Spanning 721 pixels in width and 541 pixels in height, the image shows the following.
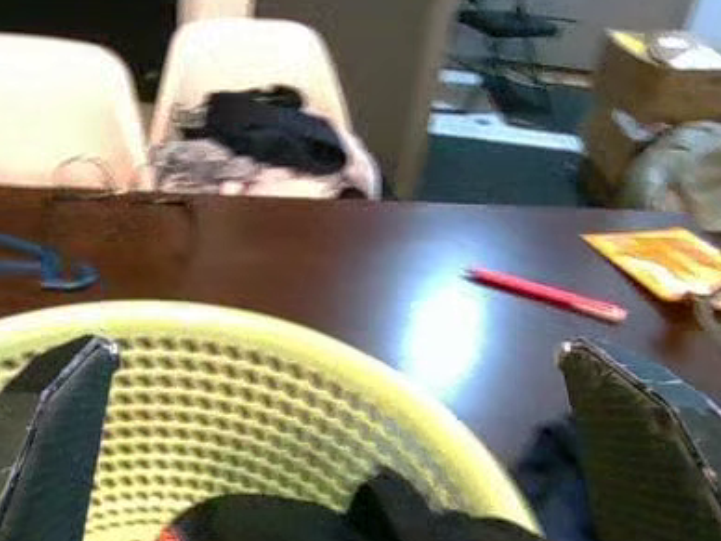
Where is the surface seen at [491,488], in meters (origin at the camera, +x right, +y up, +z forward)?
(0.053, -0.090, 0.320)

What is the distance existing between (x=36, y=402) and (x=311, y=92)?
123.5 cm

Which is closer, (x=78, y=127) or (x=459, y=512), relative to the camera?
(x=459, y=512)

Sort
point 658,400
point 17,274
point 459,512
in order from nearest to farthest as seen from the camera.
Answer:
point 658,400 → point 459,512 → point 17,274

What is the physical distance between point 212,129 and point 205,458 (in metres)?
0.806

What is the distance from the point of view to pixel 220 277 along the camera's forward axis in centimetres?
62.9

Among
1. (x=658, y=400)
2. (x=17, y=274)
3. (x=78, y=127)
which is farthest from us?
(x=78, y=127)

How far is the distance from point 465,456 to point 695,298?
46.3cm

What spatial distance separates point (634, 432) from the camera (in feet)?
0.307

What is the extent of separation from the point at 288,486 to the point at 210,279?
10.96 inches

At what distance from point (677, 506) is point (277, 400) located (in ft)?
0.994

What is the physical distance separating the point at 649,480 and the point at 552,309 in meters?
0.593

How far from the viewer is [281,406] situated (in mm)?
376

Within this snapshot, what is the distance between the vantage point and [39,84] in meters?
0.885

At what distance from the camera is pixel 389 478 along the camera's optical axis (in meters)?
0.308

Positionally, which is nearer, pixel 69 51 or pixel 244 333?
pixel 244 333

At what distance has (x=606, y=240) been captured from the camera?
0.801m

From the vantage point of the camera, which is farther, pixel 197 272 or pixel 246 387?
pixel 197 272

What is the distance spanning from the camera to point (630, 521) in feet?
0.305

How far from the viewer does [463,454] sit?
13.14 inches

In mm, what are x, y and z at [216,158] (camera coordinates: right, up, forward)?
(-210, 161, 1084)

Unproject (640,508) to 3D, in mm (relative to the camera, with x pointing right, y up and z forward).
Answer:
(32, -27, 91)

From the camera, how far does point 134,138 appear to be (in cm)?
89.3
